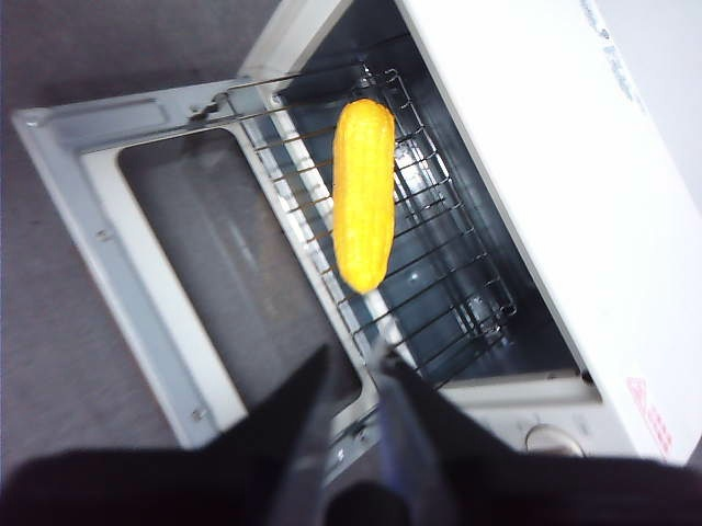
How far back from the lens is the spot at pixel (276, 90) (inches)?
14.3 in
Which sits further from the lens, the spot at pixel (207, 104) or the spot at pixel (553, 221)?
the spot at pixel (207, 104)
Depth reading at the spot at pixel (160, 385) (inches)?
11.3 in
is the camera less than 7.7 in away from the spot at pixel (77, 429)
no
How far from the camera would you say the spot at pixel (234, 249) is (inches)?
15.0 in
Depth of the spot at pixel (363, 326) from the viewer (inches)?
14.9 in
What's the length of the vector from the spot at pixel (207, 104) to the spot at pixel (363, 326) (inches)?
7.7 in
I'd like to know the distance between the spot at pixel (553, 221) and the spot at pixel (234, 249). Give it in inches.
9.1 in
